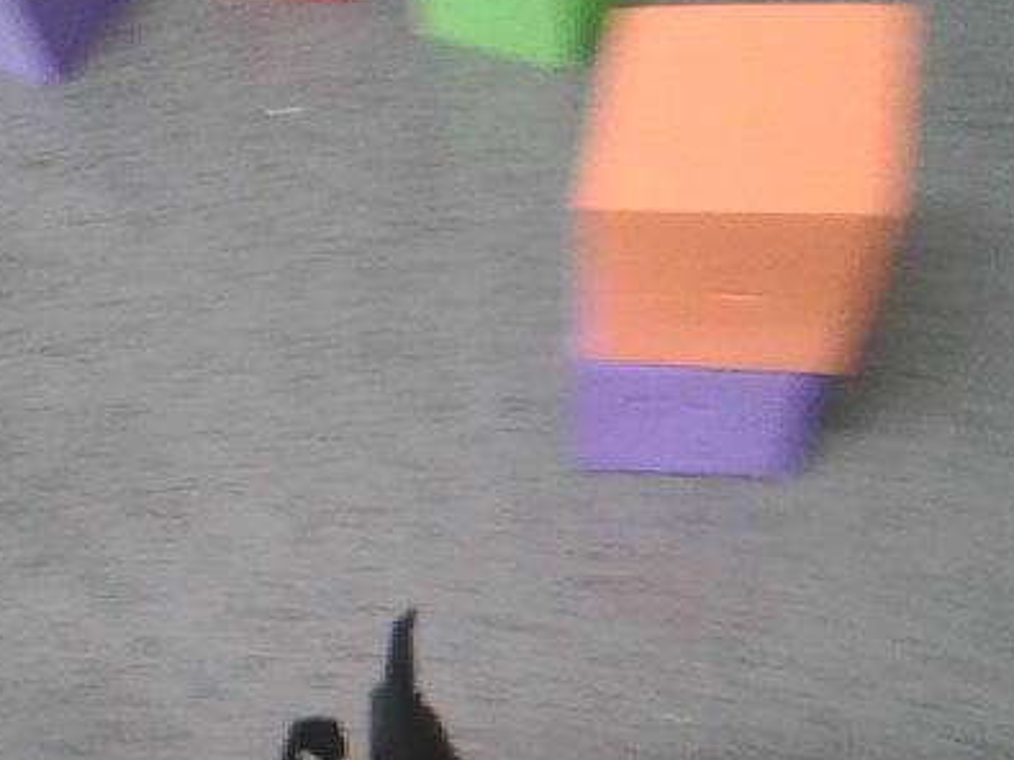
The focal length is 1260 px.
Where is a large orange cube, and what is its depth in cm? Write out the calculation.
Position in the image: (748, 147)
Edges: (730, 368), (752, 7)
Apparent size = √((752 − 730)² + (368 − 7)²) = 362 px
Real size ≈ 8.3 cm
Depth = focal length × real size ÷ apparent size = 1260 × 8.3 ÷ 362 = 28.9 cm
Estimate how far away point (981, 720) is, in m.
0.324
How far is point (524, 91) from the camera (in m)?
0.452
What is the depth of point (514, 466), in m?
0.383
